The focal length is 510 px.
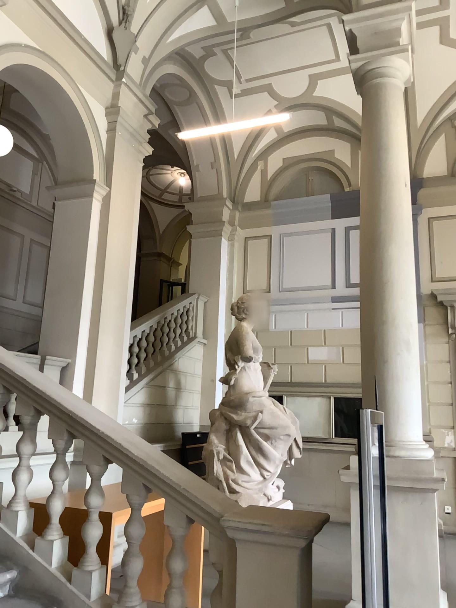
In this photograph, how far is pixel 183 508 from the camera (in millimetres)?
2607

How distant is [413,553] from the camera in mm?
4223

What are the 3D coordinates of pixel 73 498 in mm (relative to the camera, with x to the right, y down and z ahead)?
(-1122, 1472, 3711)

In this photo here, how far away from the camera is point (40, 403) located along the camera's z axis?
3.06 m

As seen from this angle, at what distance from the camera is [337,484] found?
466cm

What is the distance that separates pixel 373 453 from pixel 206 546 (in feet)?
3.33

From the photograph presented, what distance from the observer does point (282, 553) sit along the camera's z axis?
2.32m

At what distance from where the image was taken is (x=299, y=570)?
7.74 ft

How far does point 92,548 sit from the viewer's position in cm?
298

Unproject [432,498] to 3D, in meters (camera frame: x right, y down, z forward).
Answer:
(1.76, 1.72, 4.35)

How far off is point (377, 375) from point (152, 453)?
2.79 meters

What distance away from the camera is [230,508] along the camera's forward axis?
2.41 meters

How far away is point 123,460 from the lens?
9.11ft

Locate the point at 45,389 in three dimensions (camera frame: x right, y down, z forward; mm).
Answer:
(-1105, 559, 3082)
